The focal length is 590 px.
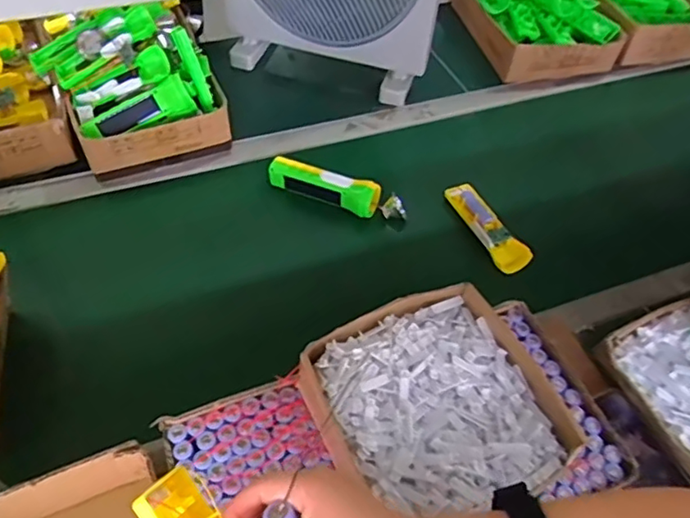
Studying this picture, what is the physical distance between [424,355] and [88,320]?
58.7 cm

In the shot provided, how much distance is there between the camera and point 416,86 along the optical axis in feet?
3.724

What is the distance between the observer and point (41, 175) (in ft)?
2.836

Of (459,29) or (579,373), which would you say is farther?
(459,29)

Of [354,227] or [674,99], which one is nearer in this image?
[354,227]

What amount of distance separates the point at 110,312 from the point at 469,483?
0.643m

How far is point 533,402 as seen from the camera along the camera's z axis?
0.569 meters

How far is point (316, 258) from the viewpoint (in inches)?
36.61

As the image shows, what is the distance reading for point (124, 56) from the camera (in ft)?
2.768

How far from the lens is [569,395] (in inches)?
24.30

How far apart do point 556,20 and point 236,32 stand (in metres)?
0.596

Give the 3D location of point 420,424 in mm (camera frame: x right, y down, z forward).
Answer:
(70, 154, 549)

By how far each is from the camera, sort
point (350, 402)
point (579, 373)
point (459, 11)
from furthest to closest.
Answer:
point (459, 11)
point (579, 373)
point (350, 402)

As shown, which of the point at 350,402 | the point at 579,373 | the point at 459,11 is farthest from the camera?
the point at 459,11

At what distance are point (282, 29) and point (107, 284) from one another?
0.517m

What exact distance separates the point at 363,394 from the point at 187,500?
0.218 metres

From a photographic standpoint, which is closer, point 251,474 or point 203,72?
point 251,474

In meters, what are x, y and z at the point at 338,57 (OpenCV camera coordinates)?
(-0.011, -0.356, 1.048)

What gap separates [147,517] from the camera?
0.339 meters

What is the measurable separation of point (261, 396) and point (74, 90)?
1.860 feet

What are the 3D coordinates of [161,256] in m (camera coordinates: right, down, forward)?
(-0.290, -0.003, 0.939)

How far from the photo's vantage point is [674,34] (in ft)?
3.602

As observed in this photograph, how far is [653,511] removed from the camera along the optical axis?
347mm
